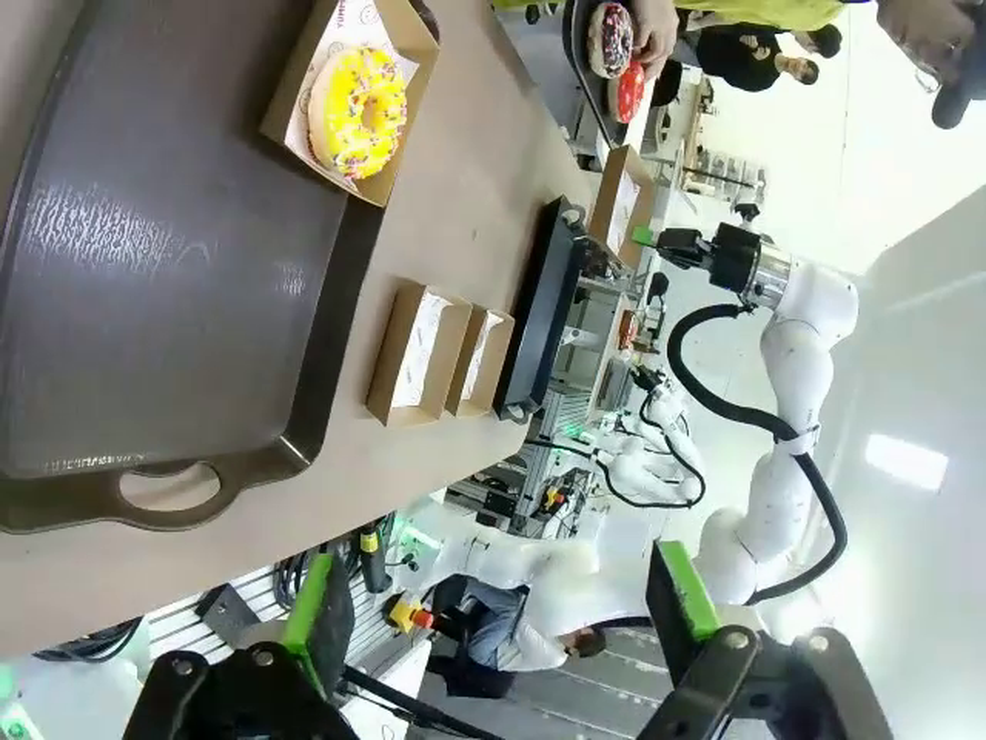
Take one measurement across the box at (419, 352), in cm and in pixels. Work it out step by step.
Actual size ≈ 15.2 cm
Opposite edges: (398, 425), (438, 289)
Size in pixels = √((438 − 398)² + (425 − 289)²) = 142 px
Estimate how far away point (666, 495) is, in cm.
267.1
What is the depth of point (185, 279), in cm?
28.9
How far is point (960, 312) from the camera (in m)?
2.148
